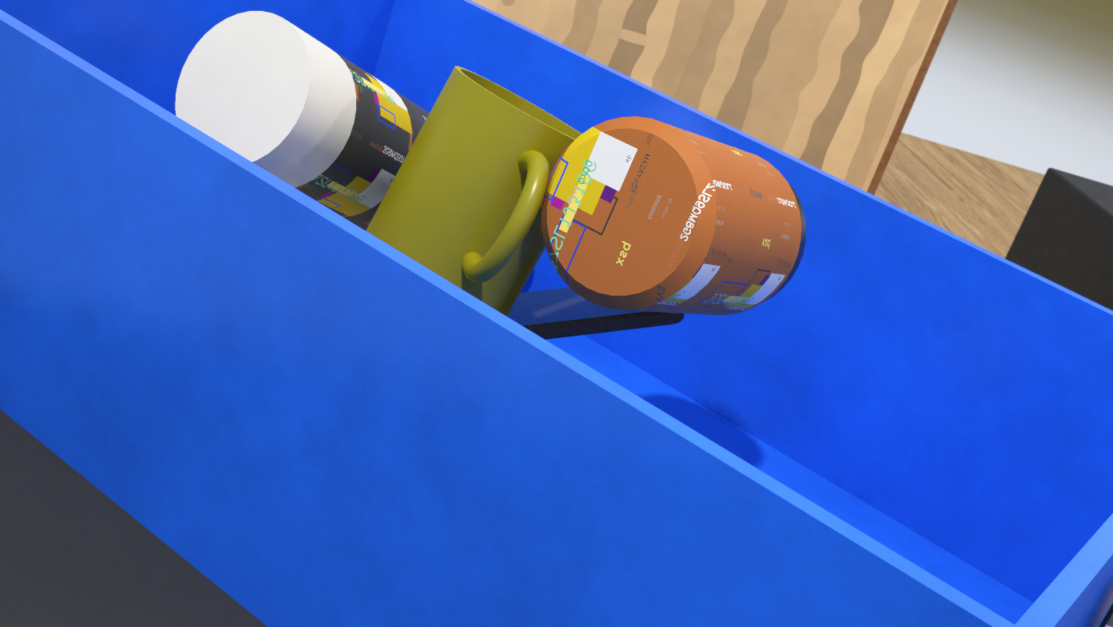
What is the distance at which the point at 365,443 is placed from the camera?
0.526 m

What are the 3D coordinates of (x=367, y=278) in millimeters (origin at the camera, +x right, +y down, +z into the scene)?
(-68, -13, 513)

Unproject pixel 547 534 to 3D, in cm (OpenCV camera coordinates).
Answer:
(-0.3, 7.5, 48.5)

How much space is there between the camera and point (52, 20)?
0.765m

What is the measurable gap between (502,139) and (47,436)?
0.802ft

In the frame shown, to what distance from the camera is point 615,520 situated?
18.43 inches

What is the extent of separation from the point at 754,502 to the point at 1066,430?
1.302 feet

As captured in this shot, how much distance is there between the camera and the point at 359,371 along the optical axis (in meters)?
0.522

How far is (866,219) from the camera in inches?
32.14

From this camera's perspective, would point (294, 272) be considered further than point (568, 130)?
No

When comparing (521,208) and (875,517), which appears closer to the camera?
(521,208)

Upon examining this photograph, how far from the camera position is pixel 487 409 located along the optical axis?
0.491 m

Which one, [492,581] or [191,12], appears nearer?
[492,581]

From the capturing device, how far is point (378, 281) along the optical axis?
510 millimetres

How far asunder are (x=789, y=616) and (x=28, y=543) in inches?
12.38

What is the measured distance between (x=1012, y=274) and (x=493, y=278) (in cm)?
29.7

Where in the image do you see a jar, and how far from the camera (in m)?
(669, 221), 0.602 m

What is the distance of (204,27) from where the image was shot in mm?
855
